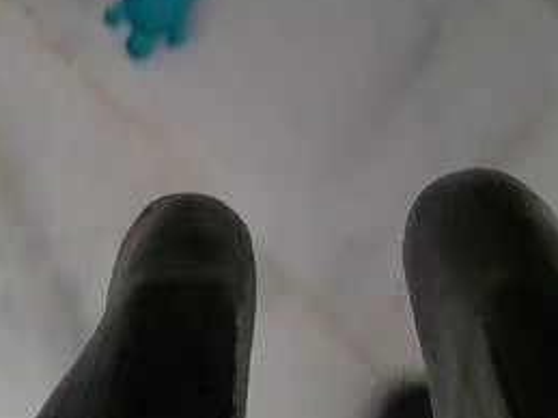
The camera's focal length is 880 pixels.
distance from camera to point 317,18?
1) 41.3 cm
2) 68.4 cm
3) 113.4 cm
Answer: 2
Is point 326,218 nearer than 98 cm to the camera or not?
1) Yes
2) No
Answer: 1
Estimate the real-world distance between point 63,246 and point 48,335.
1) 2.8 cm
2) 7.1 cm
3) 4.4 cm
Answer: 2
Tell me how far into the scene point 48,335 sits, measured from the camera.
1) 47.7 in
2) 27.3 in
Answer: 2
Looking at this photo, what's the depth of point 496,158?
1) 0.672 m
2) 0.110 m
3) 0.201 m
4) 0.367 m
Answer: 1
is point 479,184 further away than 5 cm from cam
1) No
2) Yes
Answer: 2
